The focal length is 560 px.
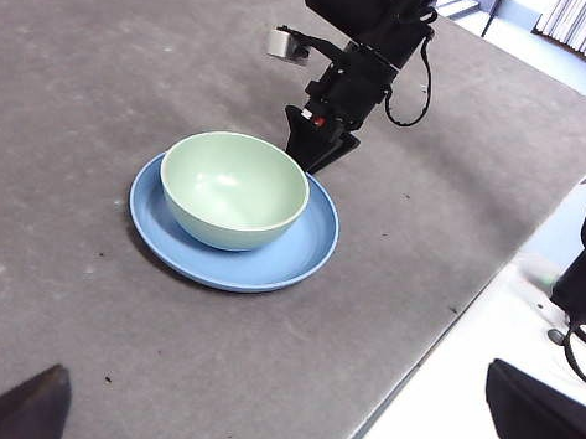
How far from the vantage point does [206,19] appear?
85.3 cm

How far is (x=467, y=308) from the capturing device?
1.806ft

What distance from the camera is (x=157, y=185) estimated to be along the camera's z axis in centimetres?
54.3

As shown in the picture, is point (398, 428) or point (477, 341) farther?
point (477, 341)

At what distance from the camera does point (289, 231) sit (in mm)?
552

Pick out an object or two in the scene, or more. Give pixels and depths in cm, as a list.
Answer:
- plate [248, 269]: 50.7 cm
- bowl [236, 186]: 57.0 cm

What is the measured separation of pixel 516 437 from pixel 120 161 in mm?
532

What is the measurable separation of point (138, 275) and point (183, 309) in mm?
51

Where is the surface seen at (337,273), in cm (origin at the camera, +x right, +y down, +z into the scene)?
(4.3, 5.2, 54.1)

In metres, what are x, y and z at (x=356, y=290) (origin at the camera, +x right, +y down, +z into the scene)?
(0.060, 0.068, 0.530)

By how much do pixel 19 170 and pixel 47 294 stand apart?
0.509 ft

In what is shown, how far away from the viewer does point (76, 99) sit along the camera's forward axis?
2.092 ft

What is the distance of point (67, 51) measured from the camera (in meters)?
0.702

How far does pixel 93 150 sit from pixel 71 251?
14.2cm

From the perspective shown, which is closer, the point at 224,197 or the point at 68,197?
the point at 68,197

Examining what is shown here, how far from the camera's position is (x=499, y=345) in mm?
518

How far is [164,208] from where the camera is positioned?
0.529 metres

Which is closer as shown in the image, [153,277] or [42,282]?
[42,282]
